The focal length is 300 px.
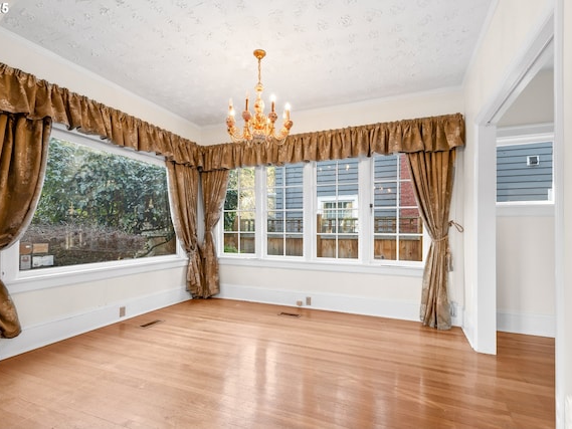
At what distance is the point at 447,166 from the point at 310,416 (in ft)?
9.87

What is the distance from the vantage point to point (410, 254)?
12.9 feet

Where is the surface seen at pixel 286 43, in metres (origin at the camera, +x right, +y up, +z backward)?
(0.00, 1.55, -2.74)

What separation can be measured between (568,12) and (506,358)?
2.73 m

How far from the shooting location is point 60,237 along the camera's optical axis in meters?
3.20

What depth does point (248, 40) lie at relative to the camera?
8.86 ft

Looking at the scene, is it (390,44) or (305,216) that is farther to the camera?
(305,216)

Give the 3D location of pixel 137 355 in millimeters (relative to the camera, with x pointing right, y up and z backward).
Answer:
(-1373, -1299, -2775)

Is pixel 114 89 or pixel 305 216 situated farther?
pixel 305 216

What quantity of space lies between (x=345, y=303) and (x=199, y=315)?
1952mm

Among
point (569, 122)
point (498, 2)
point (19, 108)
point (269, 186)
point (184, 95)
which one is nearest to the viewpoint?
point (569, 122)

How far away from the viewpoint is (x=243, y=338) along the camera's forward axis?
3189 millimetres

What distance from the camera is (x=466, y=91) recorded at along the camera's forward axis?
3.43m

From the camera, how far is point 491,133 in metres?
2.87

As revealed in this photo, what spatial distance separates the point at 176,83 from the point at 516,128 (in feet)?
12.7

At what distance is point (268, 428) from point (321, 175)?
323cm

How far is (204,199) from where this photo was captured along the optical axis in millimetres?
4935

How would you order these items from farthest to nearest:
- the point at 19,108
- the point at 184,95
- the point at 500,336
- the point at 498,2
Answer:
the point at 184,95, the point at 500,336, the point at 19,108, the point at 498,2

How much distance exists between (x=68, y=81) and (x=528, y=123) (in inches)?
193

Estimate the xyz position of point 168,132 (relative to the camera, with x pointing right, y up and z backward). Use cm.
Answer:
(-167, 117, -428)

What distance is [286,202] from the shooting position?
4609 millimetres

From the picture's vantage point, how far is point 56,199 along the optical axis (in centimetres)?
316

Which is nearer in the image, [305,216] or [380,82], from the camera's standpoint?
[380,82]
